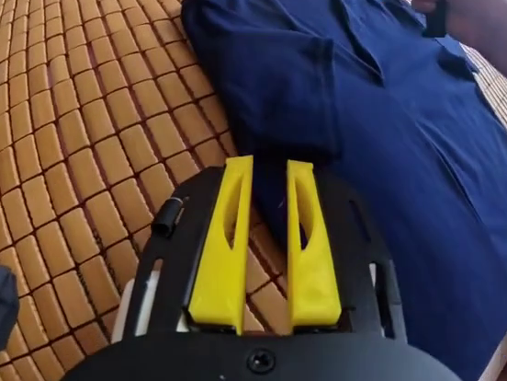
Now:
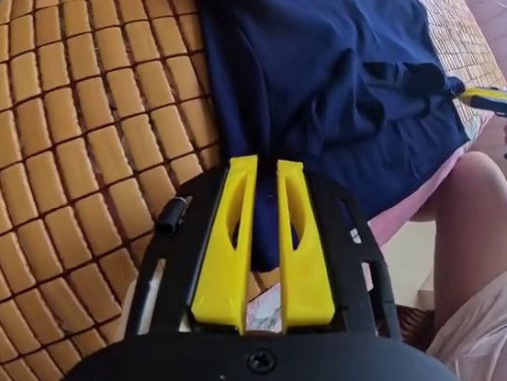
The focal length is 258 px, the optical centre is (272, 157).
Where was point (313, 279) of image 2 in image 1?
moved
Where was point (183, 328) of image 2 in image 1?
on the gripper
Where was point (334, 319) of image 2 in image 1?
on the gripper
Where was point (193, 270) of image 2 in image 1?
on the gripper
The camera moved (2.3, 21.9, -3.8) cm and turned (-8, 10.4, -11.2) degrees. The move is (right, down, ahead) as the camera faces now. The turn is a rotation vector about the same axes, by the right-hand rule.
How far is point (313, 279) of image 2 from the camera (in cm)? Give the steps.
Same point in image 1: it moved, so can't triangulate
Depth ≈ 7.0 cm
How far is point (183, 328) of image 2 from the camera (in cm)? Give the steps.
Same point in image 1: it moves with the camera, so can't triangulate
Depth ≈ 5.6 cm
